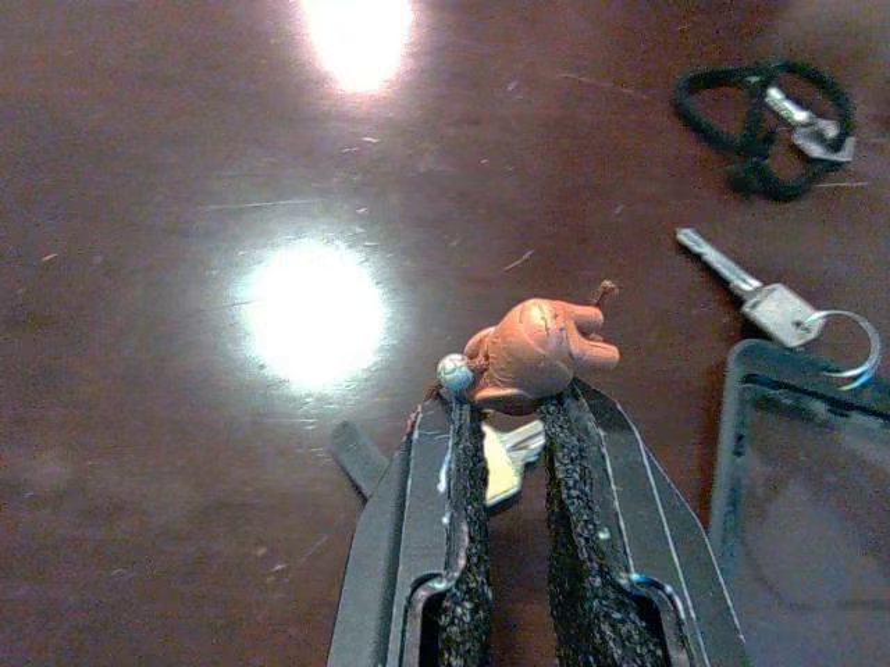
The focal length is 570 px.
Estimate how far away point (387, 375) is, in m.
0.143
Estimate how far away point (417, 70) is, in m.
0.199
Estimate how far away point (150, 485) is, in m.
0.127
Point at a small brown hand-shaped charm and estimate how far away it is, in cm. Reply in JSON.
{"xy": [523, 360], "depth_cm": 8.7}
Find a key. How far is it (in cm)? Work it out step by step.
Pixel: (771, 306)
Edge pixels: (677, 230), (813, 339)
Apparent size = √((813 - 677)² + (339 - 230)²) = 174 px
Real size ≈ 4.7 cm
Distance from the camera = focal length · real size / apparent size = 570 · 4.7 / 174 = 15.4 cm
